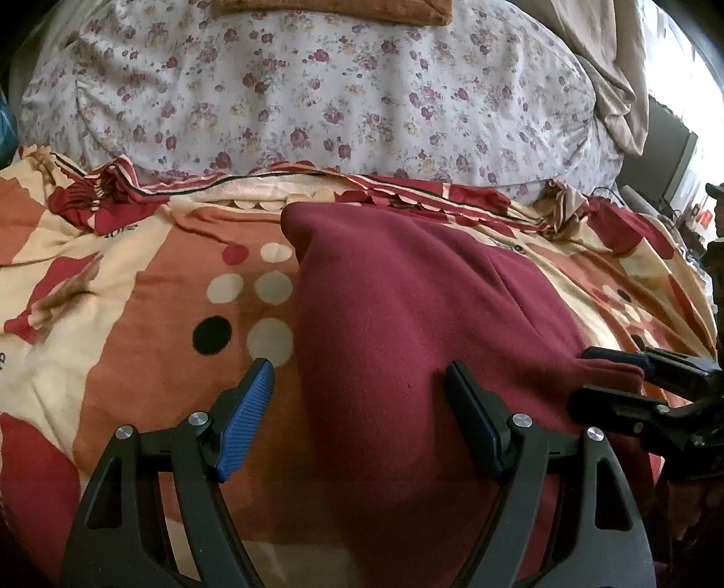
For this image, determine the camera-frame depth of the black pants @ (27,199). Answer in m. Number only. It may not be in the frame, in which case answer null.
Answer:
null
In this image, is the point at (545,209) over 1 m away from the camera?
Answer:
no
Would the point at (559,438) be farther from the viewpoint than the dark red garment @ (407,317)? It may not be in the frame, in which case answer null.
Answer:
no
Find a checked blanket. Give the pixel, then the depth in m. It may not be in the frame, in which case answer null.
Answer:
null
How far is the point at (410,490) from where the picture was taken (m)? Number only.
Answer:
0.074
